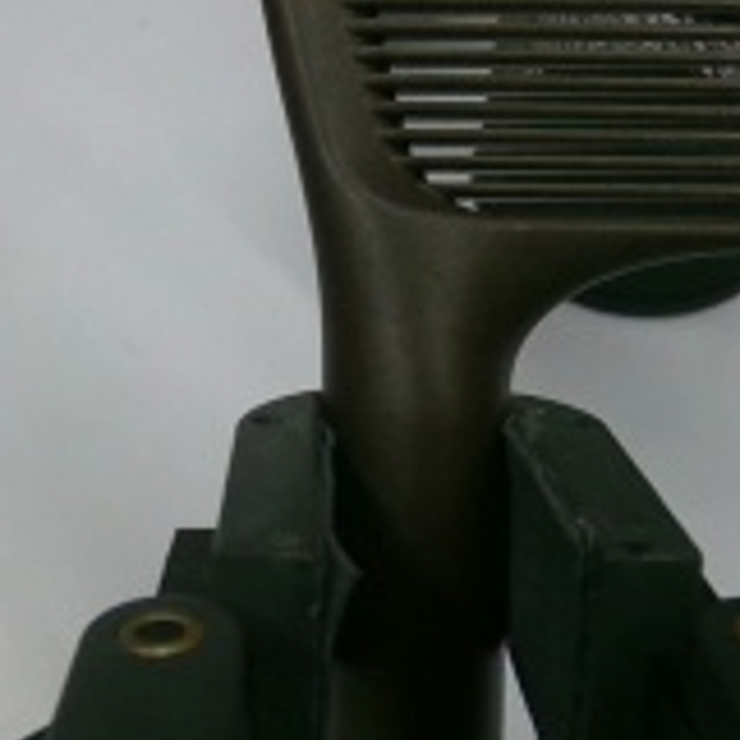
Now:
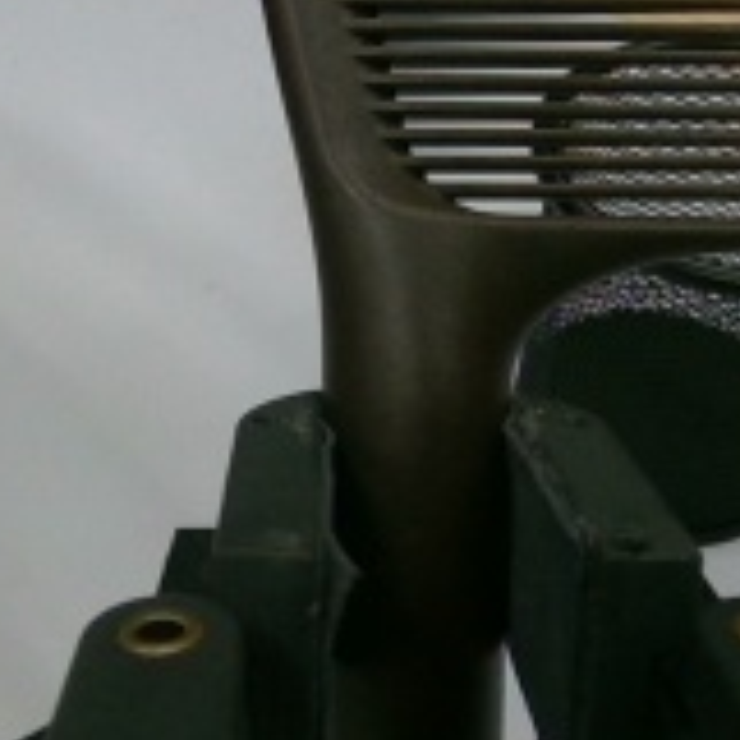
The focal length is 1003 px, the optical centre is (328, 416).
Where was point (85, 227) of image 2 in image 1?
out of view
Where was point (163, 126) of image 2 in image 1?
out of view
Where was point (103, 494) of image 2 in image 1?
[24, 262]
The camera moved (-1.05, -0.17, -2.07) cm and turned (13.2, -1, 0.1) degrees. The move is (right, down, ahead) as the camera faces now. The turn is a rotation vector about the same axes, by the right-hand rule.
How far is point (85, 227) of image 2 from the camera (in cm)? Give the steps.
Same point in image 1: out of view, so can't triangulate
Estimated depth: about 35.8 cm
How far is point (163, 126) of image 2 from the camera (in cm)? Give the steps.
Same point in image 1: out of view, so can't triangulate
Estimated depth: about 39.5 cm
